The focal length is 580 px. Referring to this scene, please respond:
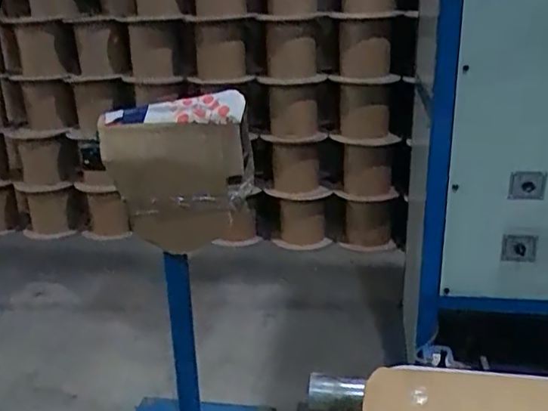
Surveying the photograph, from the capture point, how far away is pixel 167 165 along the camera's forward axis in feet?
4.709

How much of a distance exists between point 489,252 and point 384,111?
1.106m

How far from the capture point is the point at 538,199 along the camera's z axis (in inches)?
59.71

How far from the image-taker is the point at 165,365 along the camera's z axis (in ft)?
7.420

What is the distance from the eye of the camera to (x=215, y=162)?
1457 mm

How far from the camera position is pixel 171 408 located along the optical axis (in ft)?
6.468

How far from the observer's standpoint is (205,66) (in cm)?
267.7

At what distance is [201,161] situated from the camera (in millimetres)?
1454

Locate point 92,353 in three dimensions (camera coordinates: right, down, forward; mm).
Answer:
(-741, 606, 2387)

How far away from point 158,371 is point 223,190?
1.069 m

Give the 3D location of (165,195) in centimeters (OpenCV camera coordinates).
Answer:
(-27.0, -2.6, 146.0)

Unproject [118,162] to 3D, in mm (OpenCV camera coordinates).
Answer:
(-380, -106, 1425)

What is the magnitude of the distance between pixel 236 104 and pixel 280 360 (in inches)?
51.75

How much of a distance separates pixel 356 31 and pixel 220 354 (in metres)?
1.419

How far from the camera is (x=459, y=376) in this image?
3.077 feet

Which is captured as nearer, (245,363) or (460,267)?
(460,267)

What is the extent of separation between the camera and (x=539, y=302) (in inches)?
63.86

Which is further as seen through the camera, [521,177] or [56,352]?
[56,352]

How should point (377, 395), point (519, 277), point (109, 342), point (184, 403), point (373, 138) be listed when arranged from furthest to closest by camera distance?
point (373, 138) > point (109, 342) > point (184, 403) > point (519, 277) > point (377, 395)

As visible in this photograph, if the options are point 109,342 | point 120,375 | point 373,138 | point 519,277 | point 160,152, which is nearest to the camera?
point 160,152

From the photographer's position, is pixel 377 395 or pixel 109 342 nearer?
pixel 377 395

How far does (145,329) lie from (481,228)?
58.74 inches

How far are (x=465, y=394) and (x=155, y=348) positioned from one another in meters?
1.679
